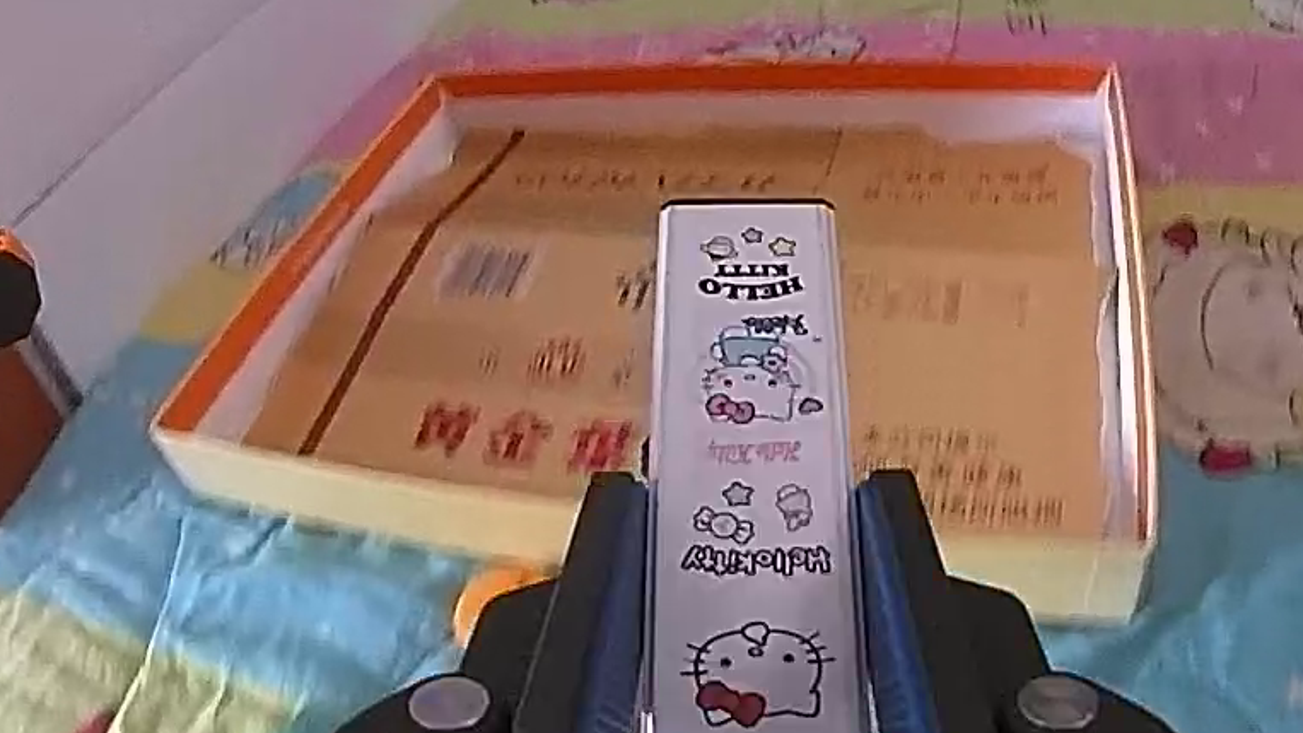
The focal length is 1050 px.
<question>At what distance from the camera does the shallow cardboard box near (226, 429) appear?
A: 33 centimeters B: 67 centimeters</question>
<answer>A</answer>
